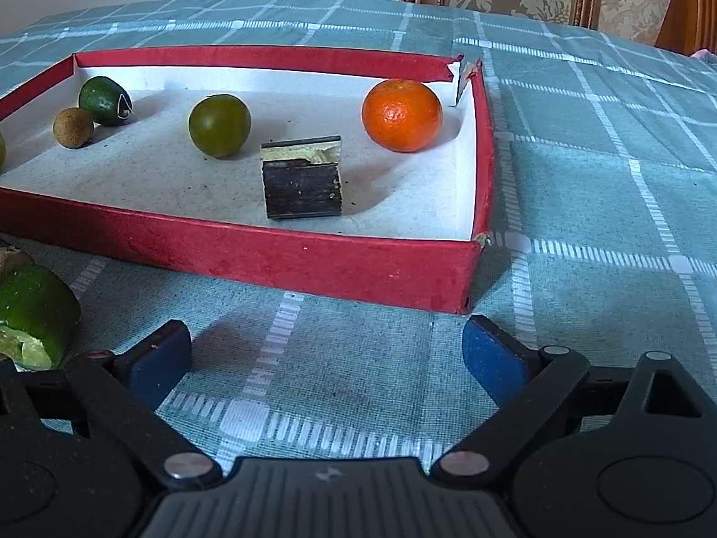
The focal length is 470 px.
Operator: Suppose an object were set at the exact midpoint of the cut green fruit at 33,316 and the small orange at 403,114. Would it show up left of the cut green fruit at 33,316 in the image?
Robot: no
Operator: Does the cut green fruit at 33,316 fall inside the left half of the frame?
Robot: yes
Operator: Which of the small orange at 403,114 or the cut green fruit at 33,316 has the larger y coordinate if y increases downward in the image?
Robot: the cut green fruit
